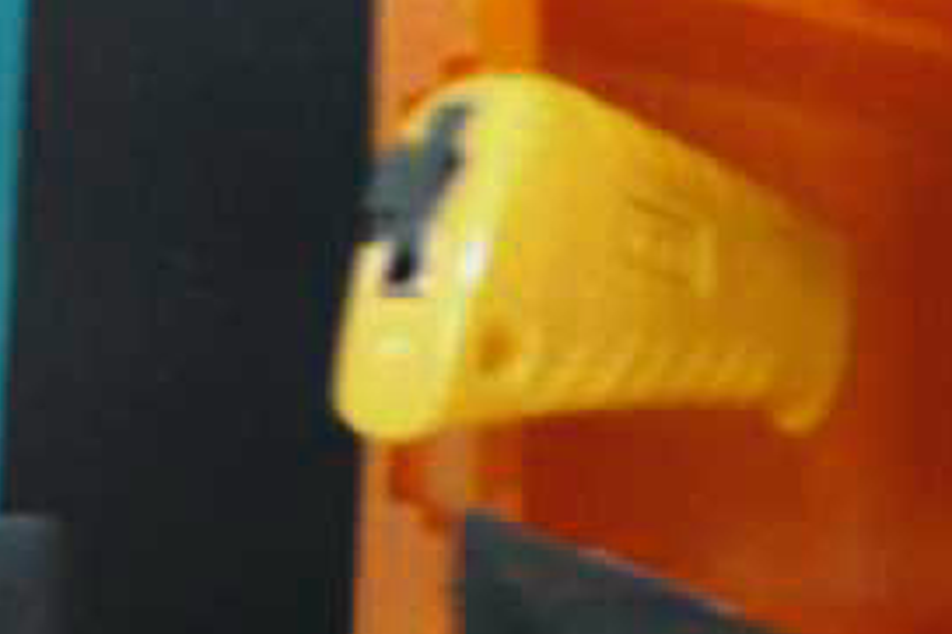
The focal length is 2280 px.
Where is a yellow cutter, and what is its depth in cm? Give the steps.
Pixel: (593, 295)
Opposite edges: (584, 93), (595, 411)
Size in pixels = sqrt((595 - 584)^2 + (411 - 93)^2) = 318 px
Real size: about 3.3 cm
Depth = focal length * real size / size in pixels = 2280 * 3.3 / 318 = 23.7 cm
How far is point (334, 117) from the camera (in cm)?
42.9
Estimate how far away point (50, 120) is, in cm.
38.9
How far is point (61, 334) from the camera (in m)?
0.39
